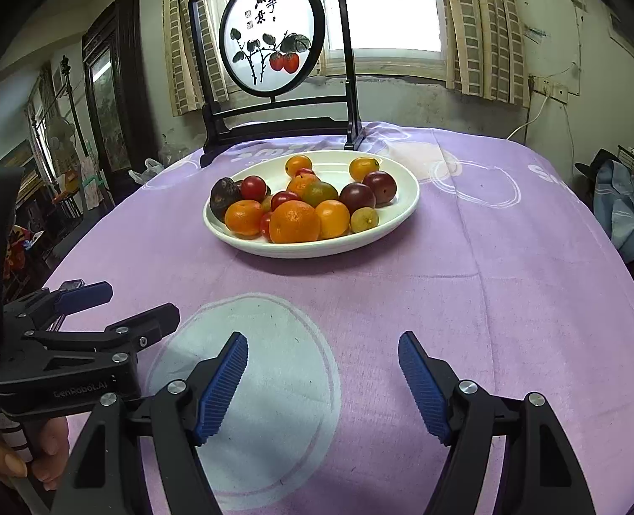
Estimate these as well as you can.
Q1. Depth reading at the point at x=379, y=350? Give it in meters. Digits only.
A1. 0.167

Q2. Of the point at x=431, y=476 and the point at x=508, y=332, which is a longer way from the camera?
A2. point at x=508, y=332

Q3. Is the point at x=226, y=238 nearer the camera than the point at x=486, y=332, or is it the reverse?
A3. point at x=486, y=332

